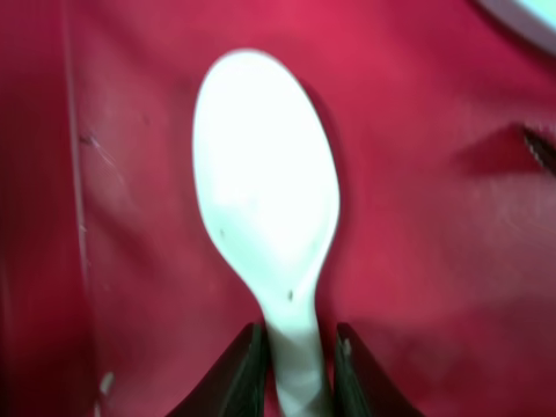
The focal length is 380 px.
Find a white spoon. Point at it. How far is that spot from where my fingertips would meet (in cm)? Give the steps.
Where the fingertips would meet: pixel (298, 342), depth ~ 9.5 cm
White spoon: pixel (263, 163), depth ~ 9.0 cm
Forward = object depth - fingertip depth = 9.0 - 9.5 = -0.5 cm
Right of the fingertips ~ -0.8 cm
Down from the fingertips ~ -4.4 cm
Straight-line distance = sqrt(forward**2 + right**2 + down**2) = sqrt((-0.5)**2 + (-0.8)**2 + (-4.4)**2) = 4.5 cm
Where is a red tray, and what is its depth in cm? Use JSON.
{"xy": [495, 282], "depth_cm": 10.3}
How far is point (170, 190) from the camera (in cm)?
9.8
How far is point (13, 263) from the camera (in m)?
0.090
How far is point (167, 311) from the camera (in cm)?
10.0
